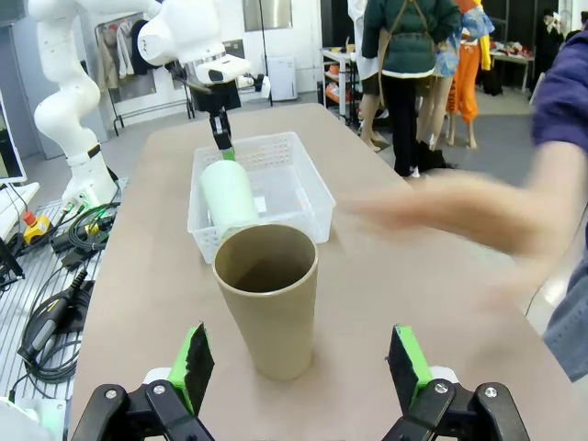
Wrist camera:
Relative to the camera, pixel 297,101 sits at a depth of 3.988 m.
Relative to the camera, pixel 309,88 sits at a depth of 4.075 m.
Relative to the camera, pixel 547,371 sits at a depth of 0.298 m.
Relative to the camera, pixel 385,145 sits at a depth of 2.758 m.
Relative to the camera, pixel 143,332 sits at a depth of 0.400 m.
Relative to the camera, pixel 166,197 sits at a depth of 0.666 m.
